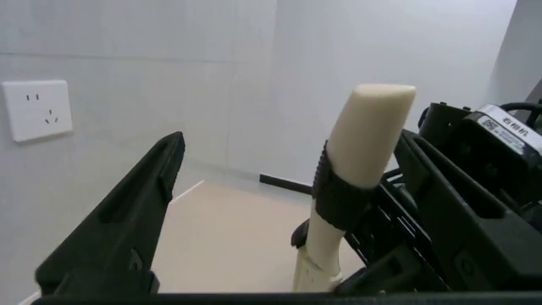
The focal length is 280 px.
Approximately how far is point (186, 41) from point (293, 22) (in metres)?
0.921

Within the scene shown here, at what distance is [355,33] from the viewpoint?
53.52 inches

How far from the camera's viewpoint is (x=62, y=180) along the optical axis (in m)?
0.467

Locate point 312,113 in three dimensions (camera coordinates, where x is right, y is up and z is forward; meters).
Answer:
(0.252, 0.249, 1.526)

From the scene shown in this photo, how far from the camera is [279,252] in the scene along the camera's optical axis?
2.138 ft

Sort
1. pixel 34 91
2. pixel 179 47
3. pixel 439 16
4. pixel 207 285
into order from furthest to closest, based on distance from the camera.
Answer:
pixel 439 16
pixel 179 47
pixel 207 285
pixel 34 91

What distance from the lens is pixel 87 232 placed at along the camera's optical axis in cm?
7.5

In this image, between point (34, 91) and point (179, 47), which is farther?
point (179, 47)

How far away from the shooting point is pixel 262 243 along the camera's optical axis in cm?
67.5

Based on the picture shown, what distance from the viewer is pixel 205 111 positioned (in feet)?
2.871

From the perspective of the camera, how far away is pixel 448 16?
4.179ft

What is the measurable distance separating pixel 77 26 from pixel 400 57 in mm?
1364

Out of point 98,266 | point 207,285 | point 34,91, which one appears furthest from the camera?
point 207,285

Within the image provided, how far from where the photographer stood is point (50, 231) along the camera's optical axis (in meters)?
0.466

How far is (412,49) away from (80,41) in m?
1.399

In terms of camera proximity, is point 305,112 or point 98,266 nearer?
point 98,266

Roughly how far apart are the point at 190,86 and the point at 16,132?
440mm

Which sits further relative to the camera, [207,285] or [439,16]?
[439,16]

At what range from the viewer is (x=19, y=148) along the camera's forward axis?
0.396 m

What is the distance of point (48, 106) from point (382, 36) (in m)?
1.400

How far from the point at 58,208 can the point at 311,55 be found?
4.180 feet

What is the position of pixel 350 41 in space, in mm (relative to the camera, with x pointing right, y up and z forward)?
(417, 589, 1367)

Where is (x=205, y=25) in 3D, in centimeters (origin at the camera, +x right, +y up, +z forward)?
(-17.7, 37.6, 77.5)
